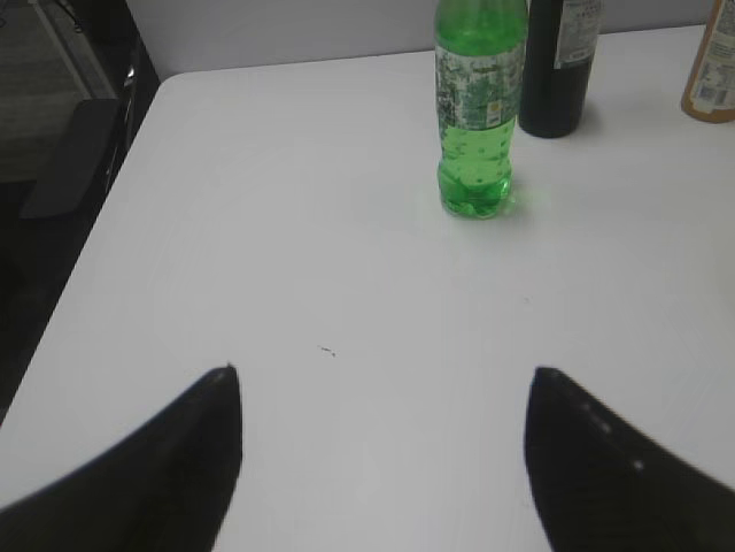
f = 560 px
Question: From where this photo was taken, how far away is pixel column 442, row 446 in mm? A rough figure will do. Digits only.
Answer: 355

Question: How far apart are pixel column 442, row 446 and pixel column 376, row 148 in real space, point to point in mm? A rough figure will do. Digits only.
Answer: 304

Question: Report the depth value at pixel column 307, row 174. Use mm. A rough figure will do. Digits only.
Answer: 536

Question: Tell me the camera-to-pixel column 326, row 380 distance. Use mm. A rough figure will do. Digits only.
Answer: 392

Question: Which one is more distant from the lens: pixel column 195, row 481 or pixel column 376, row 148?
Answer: pixel column 376, row 148

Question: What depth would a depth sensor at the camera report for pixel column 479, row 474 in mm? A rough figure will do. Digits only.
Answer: 342

